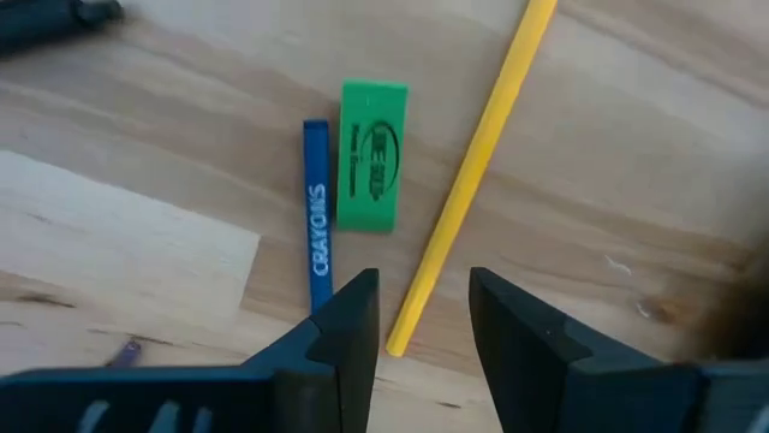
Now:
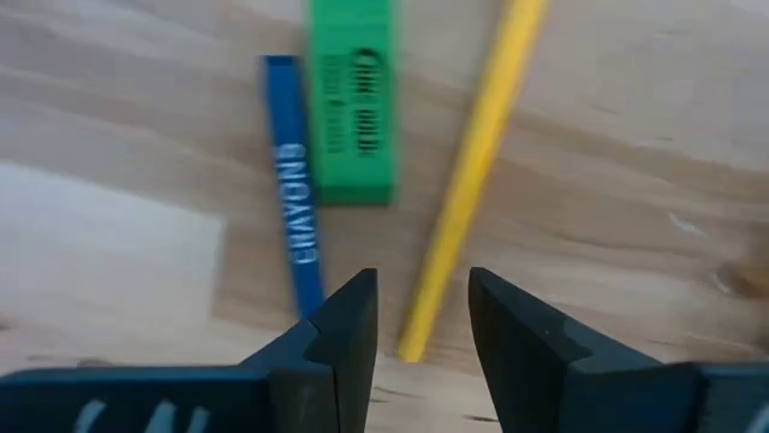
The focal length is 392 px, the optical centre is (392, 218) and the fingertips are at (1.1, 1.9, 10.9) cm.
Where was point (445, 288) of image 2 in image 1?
[427, 298]
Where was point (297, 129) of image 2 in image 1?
[325, 175]
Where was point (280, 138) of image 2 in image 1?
[310, 181]
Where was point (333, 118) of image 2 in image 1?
[352, 169]
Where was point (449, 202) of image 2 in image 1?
[437, 233]
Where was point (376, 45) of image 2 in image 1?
[391, 119]
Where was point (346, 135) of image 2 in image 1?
[361, 182]
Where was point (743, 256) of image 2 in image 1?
[662, 292]
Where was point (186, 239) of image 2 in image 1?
[227, 248]
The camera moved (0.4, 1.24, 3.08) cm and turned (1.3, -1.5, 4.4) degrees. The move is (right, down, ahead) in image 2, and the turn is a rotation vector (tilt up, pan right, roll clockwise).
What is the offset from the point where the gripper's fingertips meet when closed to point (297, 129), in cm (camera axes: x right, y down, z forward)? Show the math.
Same point in image 1: (325, 175)
Lens distortion: small
Corrected for the turn = (325, 175) rotated by (-1.3, 1.5, -4.4) degrees = (333, 189)
Shift in y = 189 - 129 = 60 px
Pixels from centre = 189 - 218 = -29 px
Depth = (focal length * move down - pixels from centre * move ahead) / shift = (392 * 1.24 - (-29) * 3.08) / 60 = (486.08 - (-89.32)) / 60 = 575.4 / 60 = 9.6 cm
Right of the camera = (x - centre x) * depth / focal length = (297 - 392) * 9.6 / 392 = -2.3 cm
Down from the camera = (y - centre y) * depth / focal length = (129 - 218) * 9.6 / 392 = -2.2 cm
From the fingertips = (right, down, depth) - fingertips = (-2.3, -2.2, 9.6) - (1.1, 1.9, 10.9) = (-3.4, -4.1, -1.3) cm
Would closing now pinch that exact spot? no
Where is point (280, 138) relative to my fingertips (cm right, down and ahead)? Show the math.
Same point in image 1: (310, 181)
Lens distortion: small
Corrected for the turn = (310, 181) rotated by (-1.3, 1.5, -4.4) degrees = (319, 196)
Shift in y = 196 - 138 = 58 px
Pixels from centre = 196 - 218 = -22 px
Depth = (focal length * move down - pixels from centre * move ahead) / shift = (392 * 1.24 - (-22) * 3.08) / 58 = (486.08 - (-67.76)) / 58 = 553.84 / 58 = 9.5 cm
Right of the camera = (x - centre x) * depth / focal length = (280 - 392) * 9.5 / 392 = -2.7 cm
Down from the camera = (y - centre y) * depth / focal length = (138 - 218) * 9.5 / 392 = -1.9 cm
From the fingertips = (right, down, depth) - fingertips = (-2.7, -1.9, 9.5) - (1.1, 1.9, 10.9) = (-3.8, -3.8, -1.4) cm
Would closing now pinch that exact spot? no
